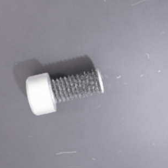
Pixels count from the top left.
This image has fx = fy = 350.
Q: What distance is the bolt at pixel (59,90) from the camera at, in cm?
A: 21.2 cm
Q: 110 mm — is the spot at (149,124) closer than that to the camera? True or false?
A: false
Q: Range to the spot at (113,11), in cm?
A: 21.6 cm
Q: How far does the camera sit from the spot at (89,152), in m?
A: 0.247 m
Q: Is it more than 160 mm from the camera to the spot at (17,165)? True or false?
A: true
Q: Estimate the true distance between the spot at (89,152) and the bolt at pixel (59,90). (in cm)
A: 6.0 cm
